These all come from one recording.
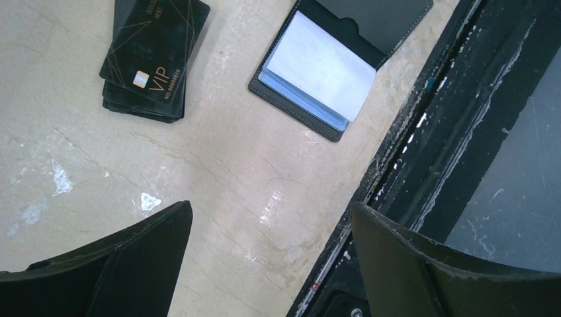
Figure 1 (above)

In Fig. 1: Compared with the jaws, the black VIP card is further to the left in the image.
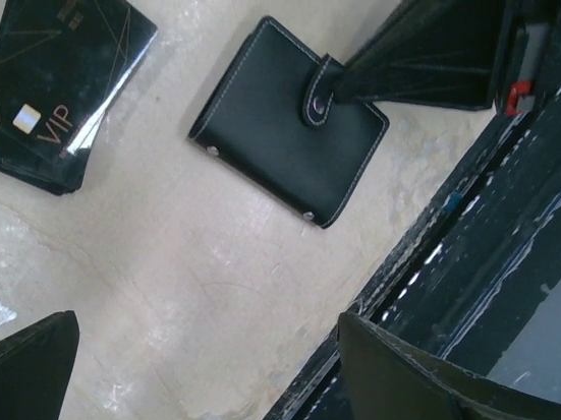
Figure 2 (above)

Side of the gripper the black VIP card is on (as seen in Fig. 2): left
